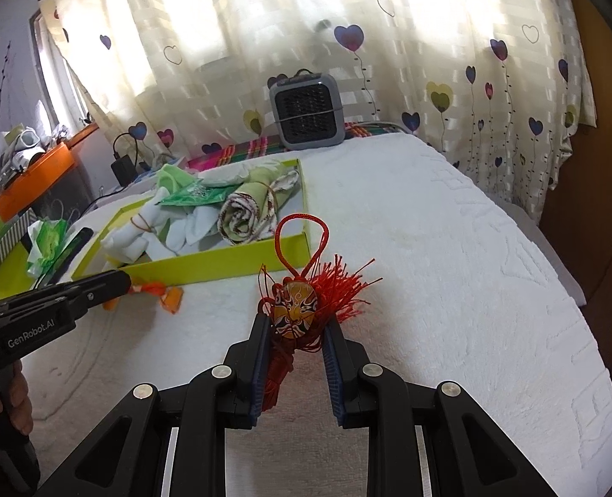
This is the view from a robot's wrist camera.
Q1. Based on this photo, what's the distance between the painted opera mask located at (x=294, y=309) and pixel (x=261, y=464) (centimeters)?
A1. 9.1 centimeters.

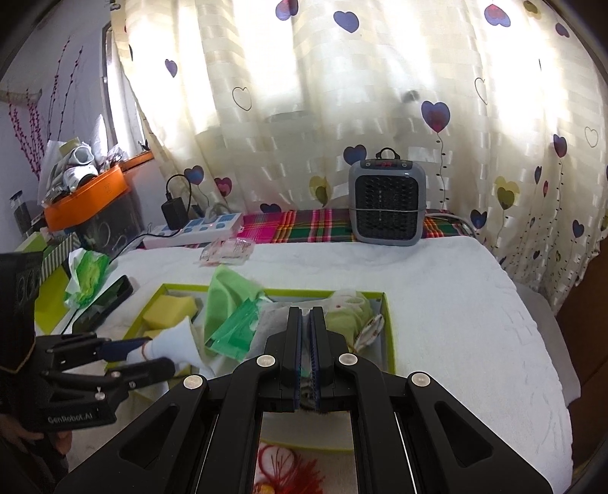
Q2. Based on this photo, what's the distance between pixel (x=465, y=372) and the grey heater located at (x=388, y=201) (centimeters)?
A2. 24.5 centimeters.

